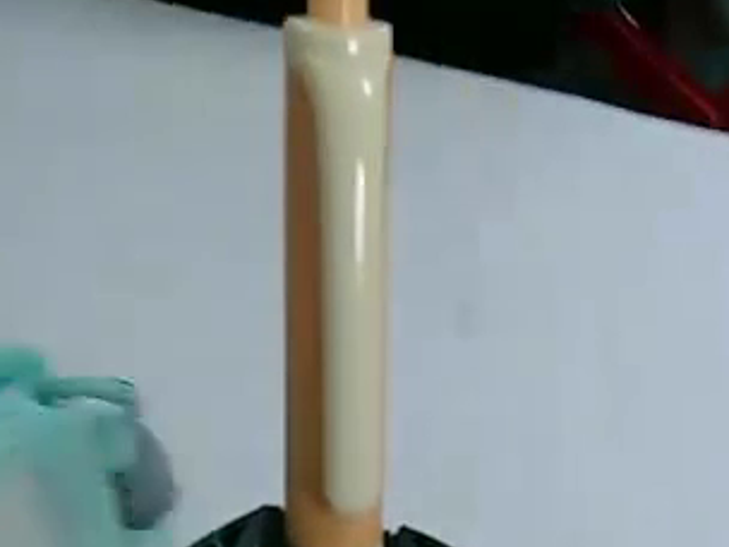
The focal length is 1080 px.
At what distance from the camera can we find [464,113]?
18.21 inches

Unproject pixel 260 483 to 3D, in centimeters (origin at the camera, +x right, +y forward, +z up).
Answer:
(-3.7, 37.4, -7.3)

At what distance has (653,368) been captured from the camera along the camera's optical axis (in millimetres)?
418

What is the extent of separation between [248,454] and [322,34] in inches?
10.62

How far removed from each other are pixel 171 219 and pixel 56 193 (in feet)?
0.144

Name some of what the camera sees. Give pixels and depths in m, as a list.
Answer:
- orange pen (332,233): 0.125 m

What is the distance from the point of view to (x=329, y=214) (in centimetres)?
12.5

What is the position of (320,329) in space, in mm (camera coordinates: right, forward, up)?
(-5, 126, -7)

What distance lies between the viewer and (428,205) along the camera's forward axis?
1.440 ft

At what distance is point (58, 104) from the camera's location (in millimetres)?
436

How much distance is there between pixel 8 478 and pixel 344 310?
275 mm

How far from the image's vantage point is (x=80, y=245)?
16.08 inches

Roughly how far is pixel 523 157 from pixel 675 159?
6.7cm

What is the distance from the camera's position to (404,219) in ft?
1.422

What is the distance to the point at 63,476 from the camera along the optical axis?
366mm
